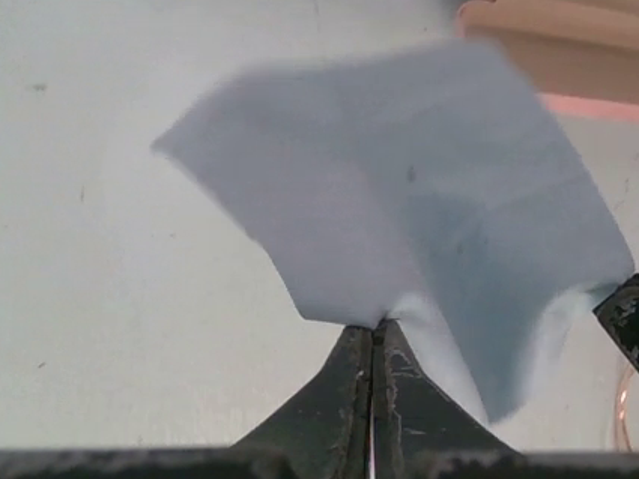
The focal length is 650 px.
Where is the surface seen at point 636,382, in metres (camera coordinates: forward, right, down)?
(0.380, 0.197, 0.089)

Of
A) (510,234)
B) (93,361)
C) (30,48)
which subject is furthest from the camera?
(93,361)

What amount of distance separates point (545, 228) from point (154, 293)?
19.6 centimetres

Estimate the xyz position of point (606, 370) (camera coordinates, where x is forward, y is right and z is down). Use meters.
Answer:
(0.373, 0.174, 0.079)

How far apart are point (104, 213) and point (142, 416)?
3.77 inches

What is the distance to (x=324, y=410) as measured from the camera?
9.1 centimetres

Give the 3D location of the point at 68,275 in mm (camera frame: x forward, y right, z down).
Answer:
(289, -107, 16)

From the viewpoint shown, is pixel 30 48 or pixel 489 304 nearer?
pixel 489 304

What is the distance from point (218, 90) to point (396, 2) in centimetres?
9.5

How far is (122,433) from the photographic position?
0.306 m

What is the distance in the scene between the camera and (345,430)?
84 mm

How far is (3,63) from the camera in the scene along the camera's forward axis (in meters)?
0.271

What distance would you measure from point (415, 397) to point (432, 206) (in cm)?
6.7

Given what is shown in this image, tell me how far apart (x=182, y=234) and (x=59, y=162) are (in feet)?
0.191

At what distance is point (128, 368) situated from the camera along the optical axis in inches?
11.88

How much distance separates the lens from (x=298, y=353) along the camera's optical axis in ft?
1.055

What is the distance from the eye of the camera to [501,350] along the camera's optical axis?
16.3 centimetres

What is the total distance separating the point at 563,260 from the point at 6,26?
234 mm

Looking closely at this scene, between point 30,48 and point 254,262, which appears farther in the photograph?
point 254,262

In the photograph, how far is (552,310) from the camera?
0.535 feet

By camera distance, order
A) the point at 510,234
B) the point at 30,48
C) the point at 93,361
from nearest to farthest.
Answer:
1. the point at 510,234
2. the point at 30,48
3. the point at 93,361

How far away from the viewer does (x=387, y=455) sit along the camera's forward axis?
7.5 cm
